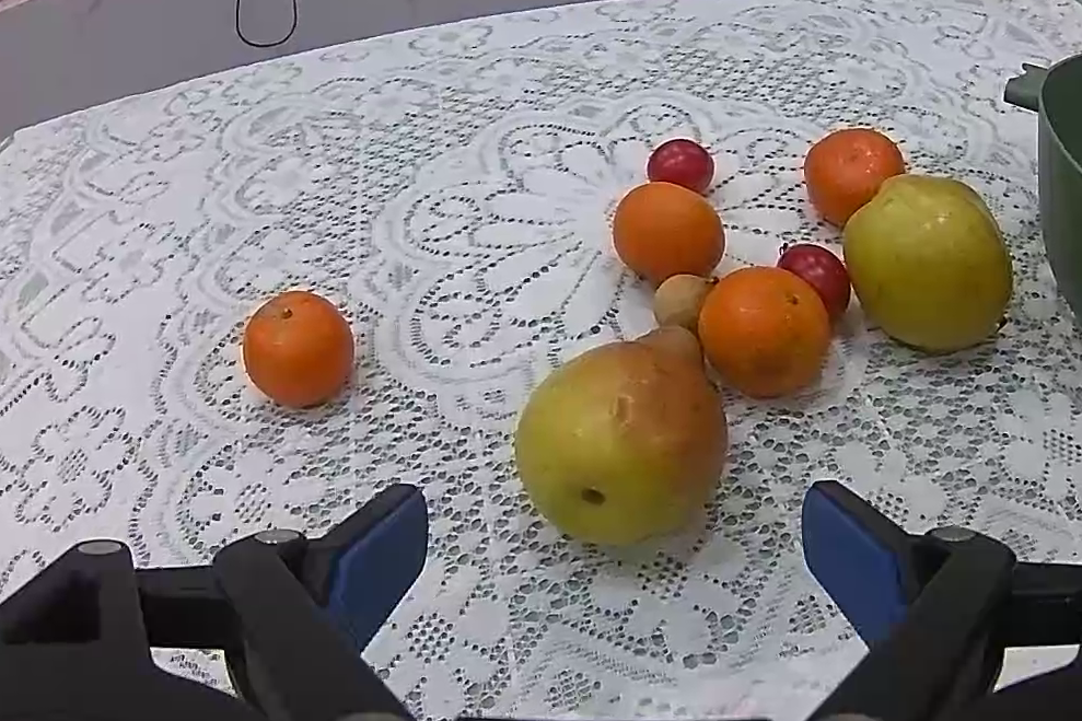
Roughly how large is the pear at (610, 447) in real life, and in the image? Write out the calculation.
Real size ≈ 6.2 cm
Endpoints: (520, 477), (722, 410)
Size in the image = √((722 - 520)² + (477 - 410)²) = 213 px
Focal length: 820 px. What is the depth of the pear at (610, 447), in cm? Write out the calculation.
Depth = focal length · real size / size in the image = 820 · 6.2 / 213 = 23.9 cm
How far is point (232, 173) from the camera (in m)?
0.446
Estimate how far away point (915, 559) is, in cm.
10.3
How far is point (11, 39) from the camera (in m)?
1.329
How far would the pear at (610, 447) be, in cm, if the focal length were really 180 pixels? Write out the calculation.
Depth = focal length · real size / size in the image = 180 · 6.2 / 213 = 5.2 cm
